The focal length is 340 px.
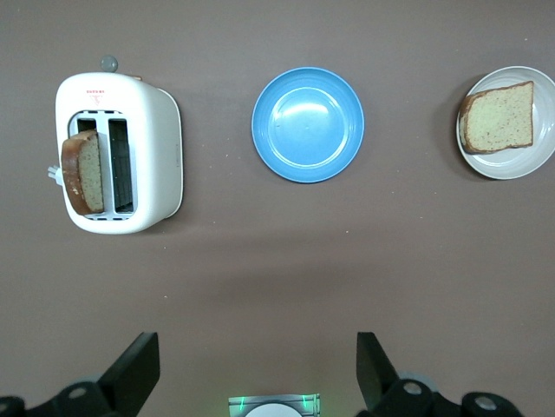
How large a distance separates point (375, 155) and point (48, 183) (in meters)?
0.614

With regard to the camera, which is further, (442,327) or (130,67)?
(442,327)

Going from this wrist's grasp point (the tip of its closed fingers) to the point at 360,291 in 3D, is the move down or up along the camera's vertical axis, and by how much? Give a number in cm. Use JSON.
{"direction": "down", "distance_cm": 9.8}

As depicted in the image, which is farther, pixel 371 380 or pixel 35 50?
pixel 35 50

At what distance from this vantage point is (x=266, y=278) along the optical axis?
0.667 meters

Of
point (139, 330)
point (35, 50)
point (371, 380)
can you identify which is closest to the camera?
point (371, 380)

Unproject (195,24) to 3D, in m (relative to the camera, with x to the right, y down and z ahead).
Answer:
(-0.148, -0.324, 0.578)

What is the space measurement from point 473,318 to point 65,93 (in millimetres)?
826

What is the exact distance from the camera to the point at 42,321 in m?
0.670

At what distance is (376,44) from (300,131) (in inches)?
8.01

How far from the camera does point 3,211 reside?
62.6cm

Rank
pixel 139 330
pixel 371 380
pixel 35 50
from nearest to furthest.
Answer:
pixel 371 380 → pixel 35 50 → pixel 139 330

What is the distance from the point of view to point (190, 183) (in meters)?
0.628

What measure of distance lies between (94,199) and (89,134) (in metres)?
0.086

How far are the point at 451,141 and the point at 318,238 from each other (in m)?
0.310

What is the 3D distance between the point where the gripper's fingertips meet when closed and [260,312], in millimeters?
536

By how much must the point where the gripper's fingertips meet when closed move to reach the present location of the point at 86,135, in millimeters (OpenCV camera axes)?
(-242, -161, 268)

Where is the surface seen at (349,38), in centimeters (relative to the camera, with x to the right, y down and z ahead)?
(12.1, -30.6, 59.0)

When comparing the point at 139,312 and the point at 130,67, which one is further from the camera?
the point at 139,312

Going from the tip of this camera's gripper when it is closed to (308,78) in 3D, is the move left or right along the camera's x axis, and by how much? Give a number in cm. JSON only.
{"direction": "right", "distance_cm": 5.9}

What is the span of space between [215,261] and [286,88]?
34.9 centimetres

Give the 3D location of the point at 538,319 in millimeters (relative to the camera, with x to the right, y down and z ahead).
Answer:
(542, 225, 702)

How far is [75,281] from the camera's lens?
2.154 ft

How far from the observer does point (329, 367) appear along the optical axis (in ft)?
2.325

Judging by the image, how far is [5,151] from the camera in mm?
606

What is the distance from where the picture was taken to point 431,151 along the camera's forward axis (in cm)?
63.1

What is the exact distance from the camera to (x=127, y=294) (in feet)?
2.183
